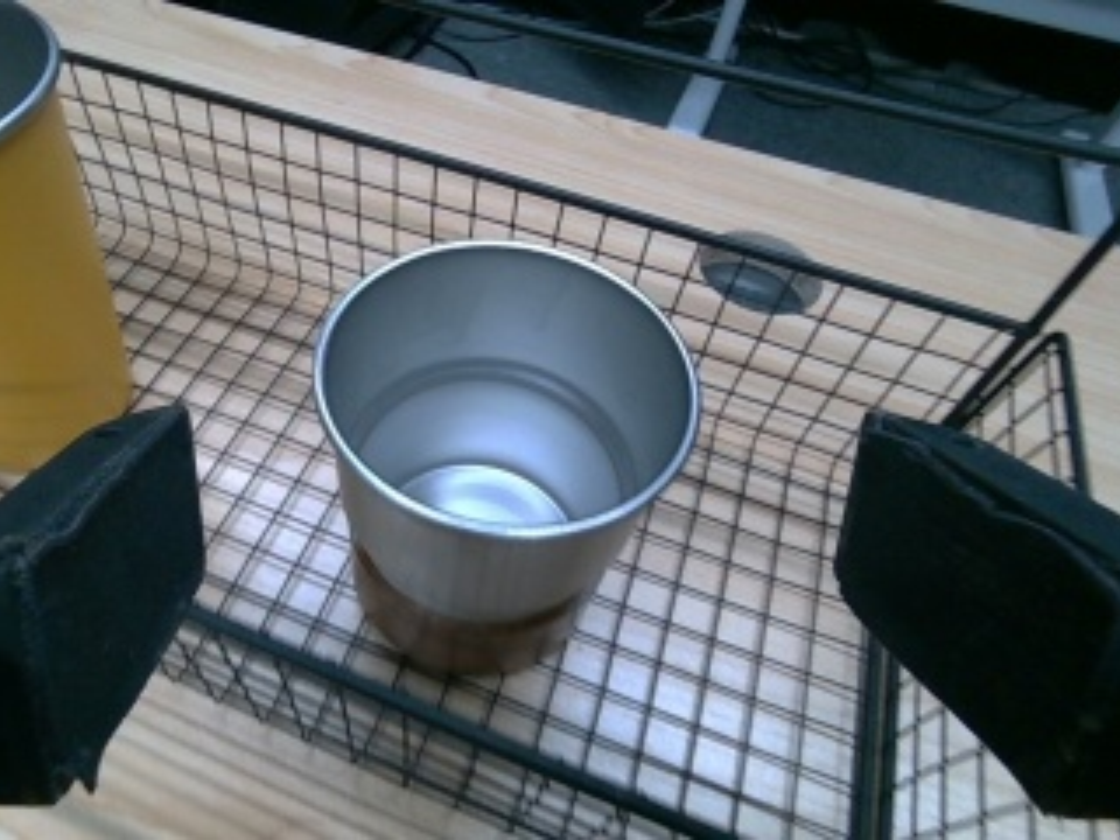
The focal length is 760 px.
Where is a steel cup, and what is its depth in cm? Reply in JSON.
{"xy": [509, 477], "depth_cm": 22.7}
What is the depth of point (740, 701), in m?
0.20
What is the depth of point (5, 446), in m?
0.22
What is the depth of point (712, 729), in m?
0.20
